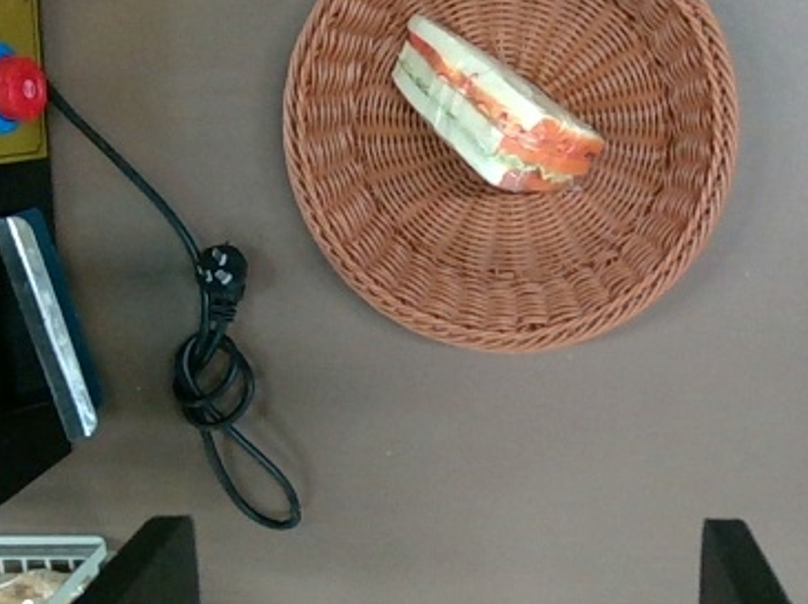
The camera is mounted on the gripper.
How far apart are the fingertips and the sandwich at column 490, row 109? A rough figure will do. Answer: The gap is 357 millimeters.
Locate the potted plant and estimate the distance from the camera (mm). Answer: The camera can't see the potted plant from here.
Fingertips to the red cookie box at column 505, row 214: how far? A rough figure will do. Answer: I can't see the red cookie box here.
